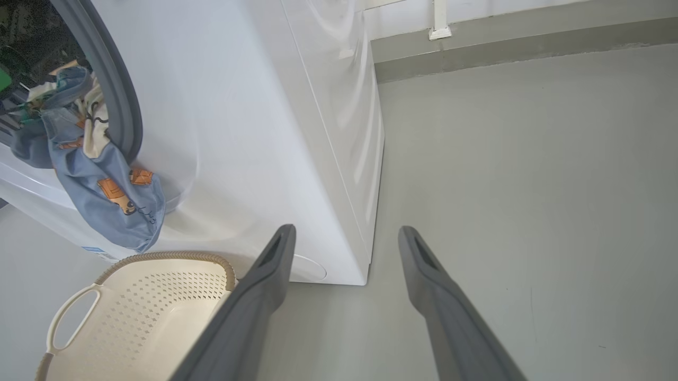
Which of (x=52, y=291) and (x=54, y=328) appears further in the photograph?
(x=52, y=291)

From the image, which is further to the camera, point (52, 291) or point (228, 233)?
point (52, 291)

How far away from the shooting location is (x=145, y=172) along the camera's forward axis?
0.973ft

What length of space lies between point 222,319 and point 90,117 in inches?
13.45

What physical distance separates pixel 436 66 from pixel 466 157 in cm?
38.7

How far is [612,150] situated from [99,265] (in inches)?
46.38

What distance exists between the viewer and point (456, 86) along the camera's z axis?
74.3cm

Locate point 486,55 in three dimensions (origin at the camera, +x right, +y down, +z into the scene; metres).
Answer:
(0.428, -0.385, 0.749)

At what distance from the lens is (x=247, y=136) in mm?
218

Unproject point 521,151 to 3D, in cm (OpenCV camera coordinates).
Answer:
(37.5, -7.5, 53.1)

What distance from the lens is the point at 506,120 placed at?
1.974 feet

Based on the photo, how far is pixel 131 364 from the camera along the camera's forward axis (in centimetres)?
43.8

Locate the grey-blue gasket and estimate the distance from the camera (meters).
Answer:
(127,121), 0.252 meters

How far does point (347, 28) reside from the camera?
33.5cm

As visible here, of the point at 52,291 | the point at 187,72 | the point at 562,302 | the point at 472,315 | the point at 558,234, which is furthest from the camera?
the point at 52,291

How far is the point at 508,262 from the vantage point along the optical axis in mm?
397

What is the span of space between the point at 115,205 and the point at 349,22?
0.366 m

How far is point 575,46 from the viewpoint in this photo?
683 mm
